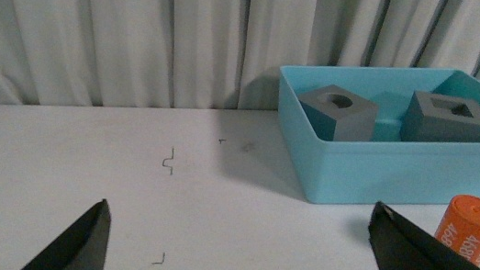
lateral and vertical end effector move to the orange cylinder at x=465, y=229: Right 250 mm / down 190 mm
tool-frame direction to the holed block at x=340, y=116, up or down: Down
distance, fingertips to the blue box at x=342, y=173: 381 mm
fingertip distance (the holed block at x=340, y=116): 444 mm
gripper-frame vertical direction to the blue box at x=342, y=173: Down
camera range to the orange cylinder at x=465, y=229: 351 mm
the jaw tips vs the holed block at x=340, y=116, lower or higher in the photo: Lower
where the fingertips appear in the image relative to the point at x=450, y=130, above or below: Below
